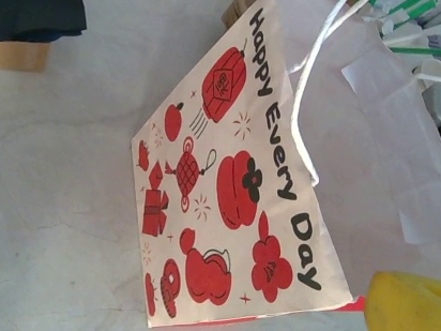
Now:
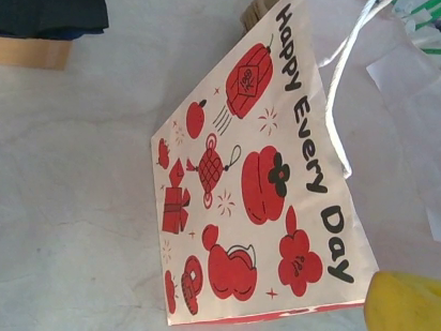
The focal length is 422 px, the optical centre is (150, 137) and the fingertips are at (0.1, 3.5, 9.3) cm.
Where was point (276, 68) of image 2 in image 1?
[249, 72]
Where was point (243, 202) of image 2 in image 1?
[218, 207]
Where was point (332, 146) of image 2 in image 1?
[299, 155]
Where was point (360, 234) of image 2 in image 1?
[327, 241]
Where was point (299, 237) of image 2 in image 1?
[270, 243]
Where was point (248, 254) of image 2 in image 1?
[223, 258]
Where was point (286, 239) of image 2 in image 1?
[258, 244]
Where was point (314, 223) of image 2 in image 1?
[284, 229]
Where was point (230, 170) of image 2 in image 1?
[206, 174]
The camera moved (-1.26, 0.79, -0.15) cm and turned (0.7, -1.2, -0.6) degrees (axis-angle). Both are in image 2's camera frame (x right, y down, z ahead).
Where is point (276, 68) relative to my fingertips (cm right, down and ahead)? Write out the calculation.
Match in image 1: (249, 72)
Lens distortion: small
With the camera's turn undone = (249, 72) rotated by (-0.7, 1.2, 0.6) degrees = (259, 78)
Parallax in x = 259 - 276 = -17 px
Pixels from centre = 259 - 150 = 109 px
Depth = (focal length * move right - pixels from centre * move ahead) / parallax = (422 * (-1.26) - 109 * (-0.15)) / (-17) = (-531.72 - (-16.35)) / (-17) = -515.37 / (-17) = 30.3 cm
Right of the camera = (x - centre x) * depth / focal length = (276 - 150) * 30.3 / 422 = 9.0 cm
Down from the camera = (y - centre y) * depth / focal length = (68 - 137) * 30.3 / 422 = -5.0 cm
Offset = (right, down, depth) - fingertips = (9.0, -5.0, 30.3) - (0.1, 3.5, 9.3) = (8.9, -8.5, 21.0) cm
Between the fingers? no
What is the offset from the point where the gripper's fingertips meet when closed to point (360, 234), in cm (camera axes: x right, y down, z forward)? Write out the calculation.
Match in image 1: (327, 241)
Lens distortion: small
With the camera's turn undone = (327, 241) rotated by (-0.7, 1.2, 0.6) degrees = (337, 249)
Parallax in x = 337 - 360 = -23 px
Pixels from centre = 337 - 150 = 187 px
Depth = (focal length * move right - pixels from centre * move ahead) / parallax = (422 * (-1.26) - 187 * (-0.15)) / (-23) = (-531.72 - (-28.05)) / (-23) = -503.67 / (-23) = 21.9 cm
Right of the camera = (x - centre x) * depth / focal length = (360 - 150) * 21.9 / 422 = 10.9 cm
Down from the camera = (y - centre y) * depth / focal length = (234 - 137) * 21.9 / 422 = 5.0 cm
Offset = (right, down, depth) - fingertips = (10.9, 5.0, 21.9) - (0.1, 3.5, 9.3) = (10.8, 1.5, 12.6) cm
Between the fingers? no
